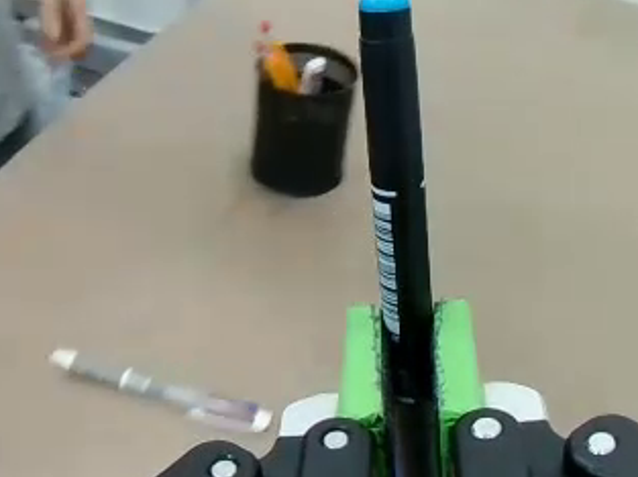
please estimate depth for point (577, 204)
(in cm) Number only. 62.3
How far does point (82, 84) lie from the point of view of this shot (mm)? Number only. 2297
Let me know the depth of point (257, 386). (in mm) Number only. 457
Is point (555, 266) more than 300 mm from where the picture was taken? yes
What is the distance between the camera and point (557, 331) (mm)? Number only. 512
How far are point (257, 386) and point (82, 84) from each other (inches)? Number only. 81.4
